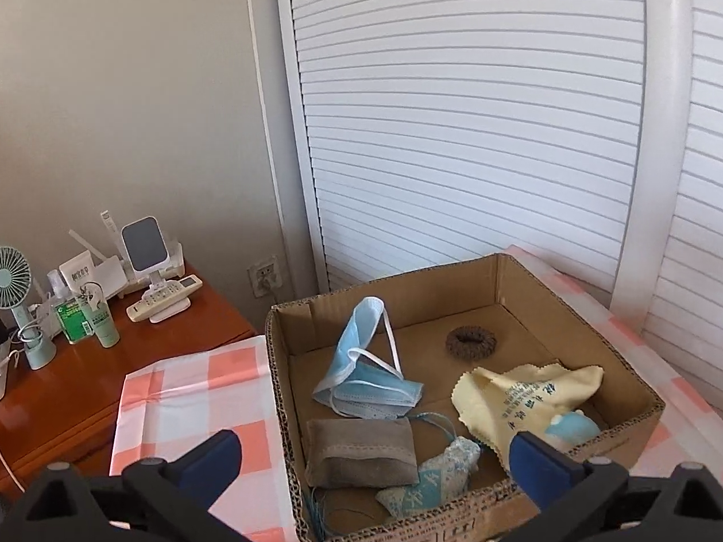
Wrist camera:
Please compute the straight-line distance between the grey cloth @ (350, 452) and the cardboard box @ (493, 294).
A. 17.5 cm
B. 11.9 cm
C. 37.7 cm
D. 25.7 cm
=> D
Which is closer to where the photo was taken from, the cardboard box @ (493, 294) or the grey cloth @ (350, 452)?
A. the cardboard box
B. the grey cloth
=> B
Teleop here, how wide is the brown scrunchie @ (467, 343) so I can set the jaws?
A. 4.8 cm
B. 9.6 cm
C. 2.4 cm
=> A
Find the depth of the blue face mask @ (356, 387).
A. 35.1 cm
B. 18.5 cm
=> A
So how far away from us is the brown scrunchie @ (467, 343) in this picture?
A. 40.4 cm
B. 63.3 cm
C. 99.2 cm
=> A
